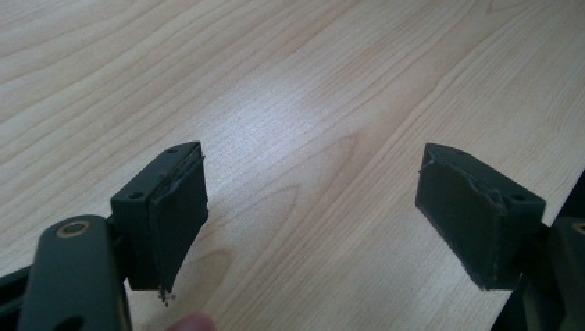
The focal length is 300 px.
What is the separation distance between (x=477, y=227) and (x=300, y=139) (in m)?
0.08

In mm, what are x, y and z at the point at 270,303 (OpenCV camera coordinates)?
(-9, 54, 116)

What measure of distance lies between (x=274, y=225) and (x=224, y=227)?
2.0 cm

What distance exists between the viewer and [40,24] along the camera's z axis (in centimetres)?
13.8

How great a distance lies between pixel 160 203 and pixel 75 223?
0.063 feet

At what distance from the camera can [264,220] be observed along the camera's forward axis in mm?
126

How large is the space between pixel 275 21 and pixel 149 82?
7.3cm

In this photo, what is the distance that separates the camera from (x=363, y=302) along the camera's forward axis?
123mm

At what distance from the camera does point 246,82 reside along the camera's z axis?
0.15m

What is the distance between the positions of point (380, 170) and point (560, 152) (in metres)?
0.11

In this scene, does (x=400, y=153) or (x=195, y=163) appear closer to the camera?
(x=195, y=163)

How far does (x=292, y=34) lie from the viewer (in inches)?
6.35

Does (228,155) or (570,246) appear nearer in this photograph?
(570,246)

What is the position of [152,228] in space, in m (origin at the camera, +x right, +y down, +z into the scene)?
(-0.033, 0.015, 0.071)

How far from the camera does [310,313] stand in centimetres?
11.8

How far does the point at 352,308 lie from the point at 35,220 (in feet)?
0.41

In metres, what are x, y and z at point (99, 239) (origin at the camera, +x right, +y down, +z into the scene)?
(-0.041, 0.016, 0.064)

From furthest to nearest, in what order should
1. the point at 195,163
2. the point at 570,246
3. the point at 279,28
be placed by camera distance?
the point at 279,28
the point at 195,163
the point at 570,246

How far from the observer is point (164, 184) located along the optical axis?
0.08 meters

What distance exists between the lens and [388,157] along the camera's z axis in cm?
14.7

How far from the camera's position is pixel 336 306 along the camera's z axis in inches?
4.74

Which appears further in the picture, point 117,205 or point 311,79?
point 311,79

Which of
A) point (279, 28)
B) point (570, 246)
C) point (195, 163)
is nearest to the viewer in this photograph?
point (570, 246)
